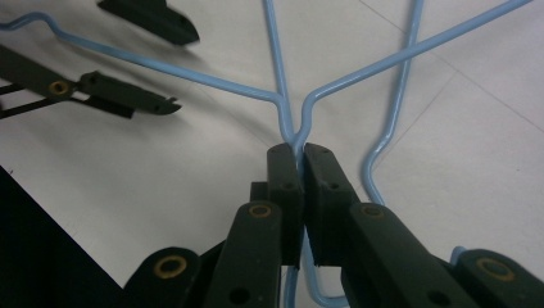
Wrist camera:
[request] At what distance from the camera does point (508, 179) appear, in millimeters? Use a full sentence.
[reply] By my estimate, point (508, 179) is 134 mm from the camera.
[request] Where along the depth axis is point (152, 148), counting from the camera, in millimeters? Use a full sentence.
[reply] Point (152, 148) is at a depth of 152 mm.
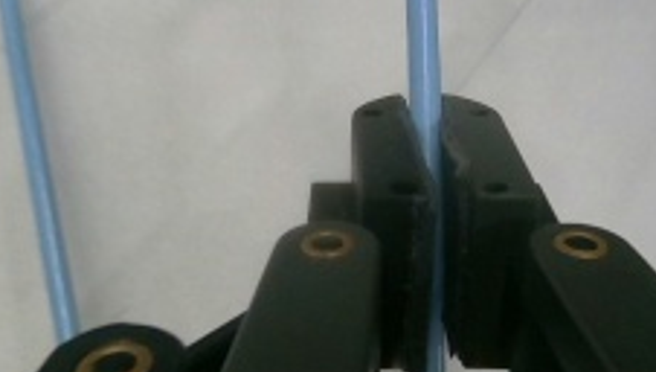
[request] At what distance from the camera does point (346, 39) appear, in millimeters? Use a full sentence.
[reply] By my estimate, point (346, 39) is 161 mm from the camera.
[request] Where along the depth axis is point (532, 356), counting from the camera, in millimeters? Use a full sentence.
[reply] Point (532, 356) is at a depth of 79 mm.
